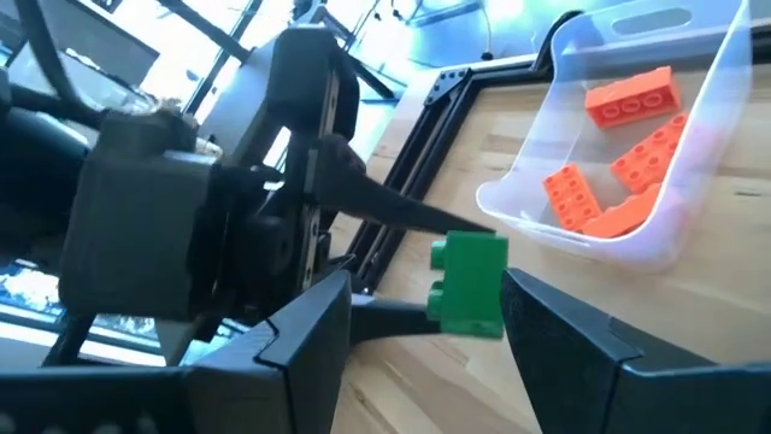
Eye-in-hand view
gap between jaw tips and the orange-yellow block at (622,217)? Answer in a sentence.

The Euclidean distance from the gripper fingertips to the orange-yellow block at (622,217) is 24.2 centimetres.

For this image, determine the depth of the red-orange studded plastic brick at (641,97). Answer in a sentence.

By my estimate, the red-orange studded plastic brick at (641,97) is 33.6 centimetres from the camera.

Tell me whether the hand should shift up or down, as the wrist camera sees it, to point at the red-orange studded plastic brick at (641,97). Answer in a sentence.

For the fingers to point right at the red-orange studded plastic brick at (641,97), the wrist-cam view says move up.

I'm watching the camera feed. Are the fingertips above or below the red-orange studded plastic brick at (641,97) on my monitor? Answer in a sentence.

In the photo, the fingertips are below the red-orange studded plastic brick at (641,97).

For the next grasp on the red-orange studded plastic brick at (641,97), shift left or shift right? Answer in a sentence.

The side of the gripper that the red-orange studded plastic brick at (641,97) is on is the right.

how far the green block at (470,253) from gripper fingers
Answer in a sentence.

The Euclidean distance from the gripper fingertips to the green block at (470,253) is 4.4 centimetres.

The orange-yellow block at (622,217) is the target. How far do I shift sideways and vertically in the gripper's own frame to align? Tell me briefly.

It's 16.0 centimetres to the right and 4.6 centimetres down.

